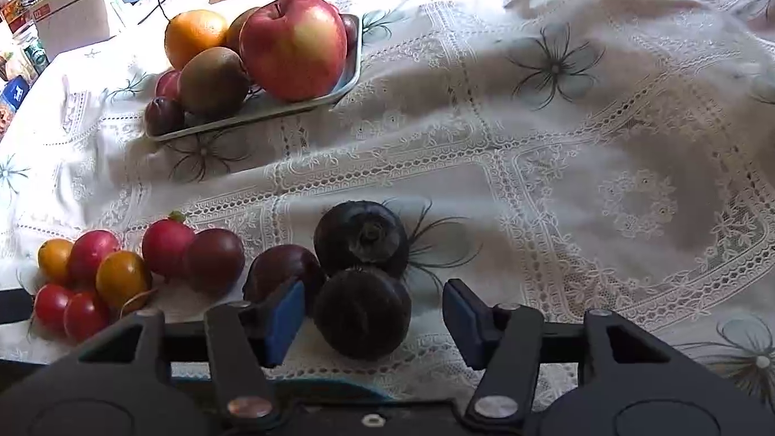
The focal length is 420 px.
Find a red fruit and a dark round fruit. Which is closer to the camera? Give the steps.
Red fruit: at (91, 247), depth ≈ 23.8 cm
Dark round fruit: at (363, 308), depth ≈ 16.3 cm
Comparison: 16.3 < 23.8
Answer: dark round fruit
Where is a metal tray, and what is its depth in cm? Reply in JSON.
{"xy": [260, 108], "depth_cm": 31.0}
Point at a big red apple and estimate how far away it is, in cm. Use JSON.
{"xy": [294, 39], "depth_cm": 25.5}
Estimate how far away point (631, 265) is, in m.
0.170
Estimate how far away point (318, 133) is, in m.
0.294
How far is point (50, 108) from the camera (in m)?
0.393
